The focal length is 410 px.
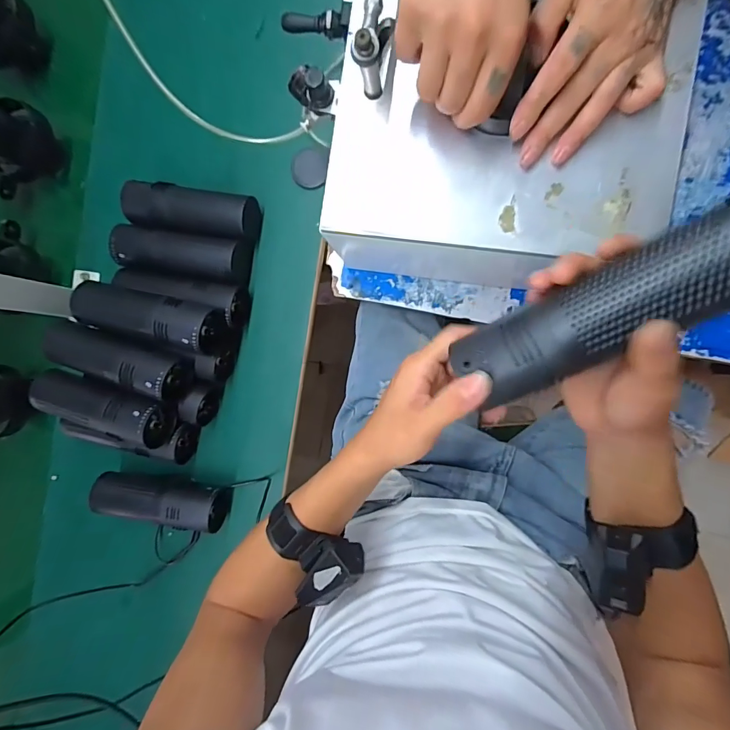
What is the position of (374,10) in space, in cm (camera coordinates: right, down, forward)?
(0.8, -27.8, 32.4)

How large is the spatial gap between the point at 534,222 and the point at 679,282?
17.4 centimetres

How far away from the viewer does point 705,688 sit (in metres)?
0.279

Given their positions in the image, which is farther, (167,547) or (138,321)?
(167,547)

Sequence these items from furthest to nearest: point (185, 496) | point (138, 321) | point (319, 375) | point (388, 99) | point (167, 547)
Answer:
1. point (319, 375)
2. point (167, 547)
3. point (185, 496)
4. point (138, 321)
5. point (388, 99)

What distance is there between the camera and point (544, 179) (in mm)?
357

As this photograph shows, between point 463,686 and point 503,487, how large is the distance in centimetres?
21.2

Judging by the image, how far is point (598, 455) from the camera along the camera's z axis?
0.304 m

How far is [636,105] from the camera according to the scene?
33.8 centimetres

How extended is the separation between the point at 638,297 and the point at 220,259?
436mm

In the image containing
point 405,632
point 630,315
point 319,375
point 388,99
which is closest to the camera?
point 630,315

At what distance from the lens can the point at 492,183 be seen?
365mm

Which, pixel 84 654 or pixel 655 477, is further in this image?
pixel 84 654

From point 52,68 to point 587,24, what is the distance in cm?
69.6

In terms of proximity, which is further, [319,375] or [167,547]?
[319,375]

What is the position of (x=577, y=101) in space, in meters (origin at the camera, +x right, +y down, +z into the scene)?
(0.171, -0.211, 0.330)

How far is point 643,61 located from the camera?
0.319m

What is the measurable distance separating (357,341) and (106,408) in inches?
12.59

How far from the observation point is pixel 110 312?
464 mm

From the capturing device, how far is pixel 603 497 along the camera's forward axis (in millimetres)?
314

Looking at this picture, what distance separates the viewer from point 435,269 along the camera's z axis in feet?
1.720

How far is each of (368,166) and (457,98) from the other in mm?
96

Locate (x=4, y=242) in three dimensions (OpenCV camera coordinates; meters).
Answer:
(-0.487, -0.165, 0.556)
